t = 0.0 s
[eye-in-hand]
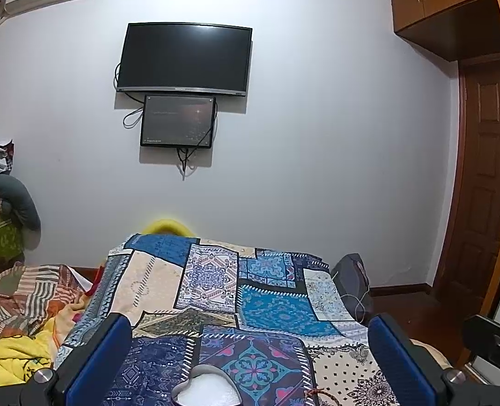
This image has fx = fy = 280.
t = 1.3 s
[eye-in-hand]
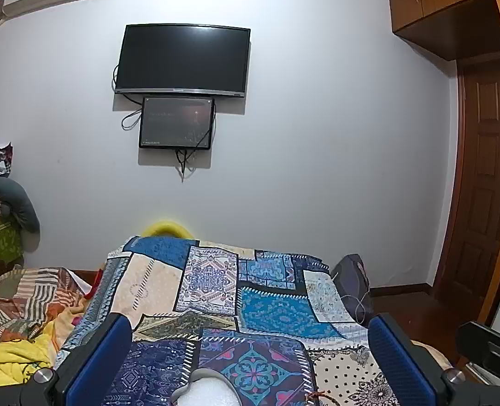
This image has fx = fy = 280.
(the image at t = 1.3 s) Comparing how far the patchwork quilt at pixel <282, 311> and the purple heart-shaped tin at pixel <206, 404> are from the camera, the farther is the patchwork quilt.
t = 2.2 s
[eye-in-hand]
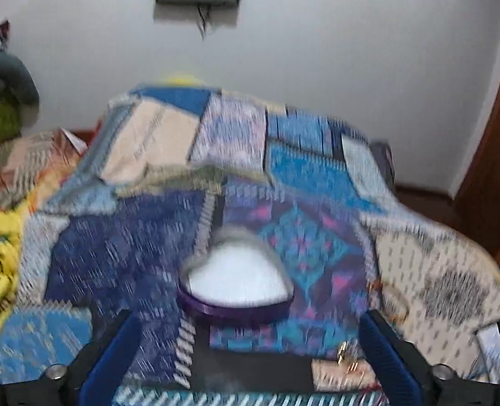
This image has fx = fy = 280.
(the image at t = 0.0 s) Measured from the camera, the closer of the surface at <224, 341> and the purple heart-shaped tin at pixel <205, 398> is the purple heart-shaped tin at pixel <205, 398>.
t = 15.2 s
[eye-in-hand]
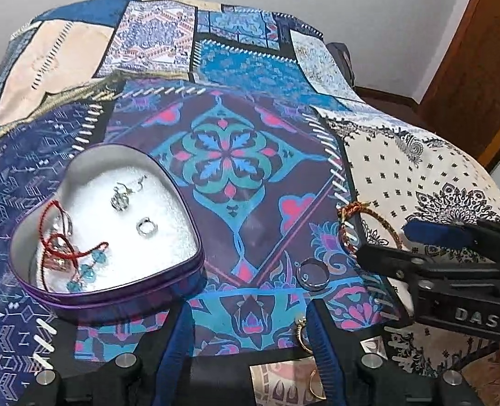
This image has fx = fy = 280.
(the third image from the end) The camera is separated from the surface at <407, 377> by 0.07 meters.
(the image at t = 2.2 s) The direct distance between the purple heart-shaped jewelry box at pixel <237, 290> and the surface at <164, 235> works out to 0.11 meters.
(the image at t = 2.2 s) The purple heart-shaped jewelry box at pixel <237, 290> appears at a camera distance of 0.23 meters.
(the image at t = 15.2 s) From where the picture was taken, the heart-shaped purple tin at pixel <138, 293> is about 0.11 meters away.
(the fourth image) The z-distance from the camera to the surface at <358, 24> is 1.32 meters.
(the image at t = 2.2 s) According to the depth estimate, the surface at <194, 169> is 0.51 meters from the camera.
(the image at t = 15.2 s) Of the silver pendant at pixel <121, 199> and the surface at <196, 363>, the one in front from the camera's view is the surface at <196, 363>.
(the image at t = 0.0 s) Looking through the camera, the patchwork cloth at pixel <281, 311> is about 0.74 meters away.
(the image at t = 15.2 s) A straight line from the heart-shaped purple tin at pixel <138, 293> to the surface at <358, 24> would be 1.76 meters long.
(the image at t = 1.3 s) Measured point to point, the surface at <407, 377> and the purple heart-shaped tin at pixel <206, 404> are 0.34 meters apart.
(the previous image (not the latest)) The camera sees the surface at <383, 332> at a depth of 0.09 meters.
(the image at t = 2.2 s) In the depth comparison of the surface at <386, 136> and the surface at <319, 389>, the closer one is the surface at <319, 389>.
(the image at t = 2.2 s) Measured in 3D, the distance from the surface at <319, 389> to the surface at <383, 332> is 0.14 meters.
